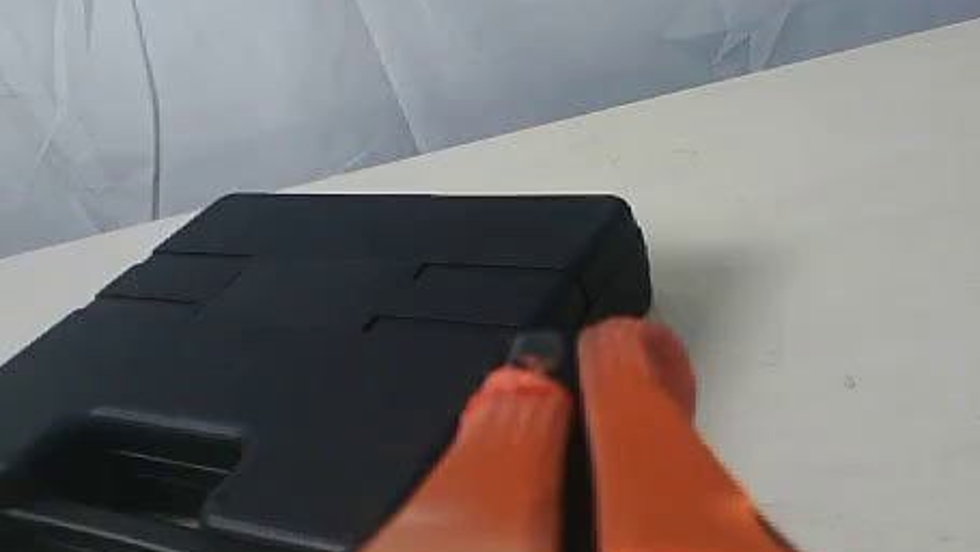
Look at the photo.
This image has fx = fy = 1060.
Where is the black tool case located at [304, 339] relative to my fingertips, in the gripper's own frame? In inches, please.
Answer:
4.1 in to the left, then 5.9 in down, then 10.2 in forward
